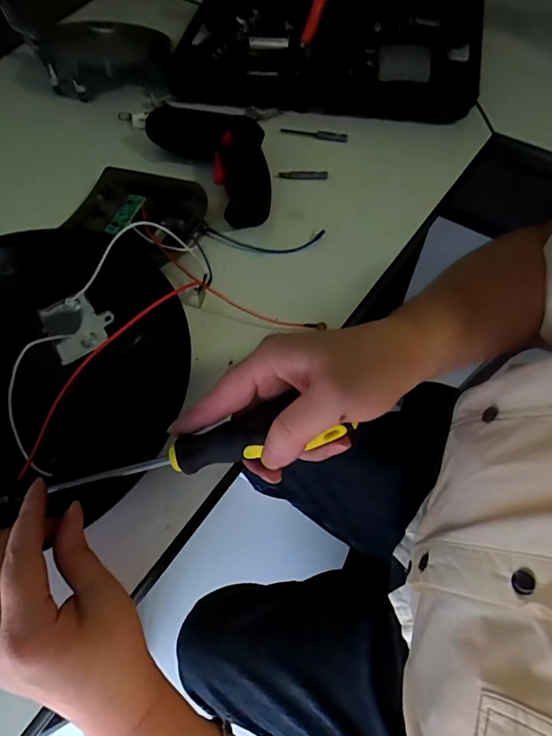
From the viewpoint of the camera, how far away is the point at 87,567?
22.3 cm

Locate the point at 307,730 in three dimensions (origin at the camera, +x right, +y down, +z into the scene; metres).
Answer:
(0.030, 0.357, 0.418)

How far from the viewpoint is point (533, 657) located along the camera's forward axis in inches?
7.97

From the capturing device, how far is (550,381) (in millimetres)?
244

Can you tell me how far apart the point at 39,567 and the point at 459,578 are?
0.226 m

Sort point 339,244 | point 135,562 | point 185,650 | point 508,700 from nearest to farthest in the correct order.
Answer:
point 508,700
point 135,562
point 339,244
point 185,650

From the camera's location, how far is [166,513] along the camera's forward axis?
29.0cm

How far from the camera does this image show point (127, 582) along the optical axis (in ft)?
0.884

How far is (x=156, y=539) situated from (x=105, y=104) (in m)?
0.488

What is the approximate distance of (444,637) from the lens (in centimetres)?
24.5

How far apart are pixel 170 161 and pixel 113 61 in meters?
0.145

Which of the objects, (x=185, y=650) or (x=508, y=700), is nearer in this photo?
(x=508, y=700)

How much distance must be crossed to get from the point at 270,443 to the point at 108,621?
0.121 metres

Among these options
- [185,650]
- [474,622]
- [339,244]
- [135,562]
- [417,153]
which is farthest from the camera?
[185,650]

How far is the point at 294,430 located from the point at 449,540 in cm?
13.9

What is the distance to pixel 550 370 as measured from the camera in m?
0.246

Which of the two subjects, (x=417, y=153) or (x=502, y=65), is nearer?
(x=417, y=153)

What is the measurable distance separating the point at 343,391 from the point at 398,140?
0.366 metres

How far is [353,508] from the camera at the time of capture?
0.512 m

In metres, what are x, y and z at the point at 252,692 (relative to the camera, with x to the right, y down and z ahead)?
(-0.025, 0.343, 0.447)

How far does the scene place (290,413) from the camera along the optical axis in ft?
0.664

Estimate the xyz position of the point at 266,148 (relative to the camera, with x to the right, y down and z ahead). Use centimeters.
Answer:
(-0.9, -21.9, 43.2)

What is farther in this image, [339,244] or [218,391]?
[339,244]
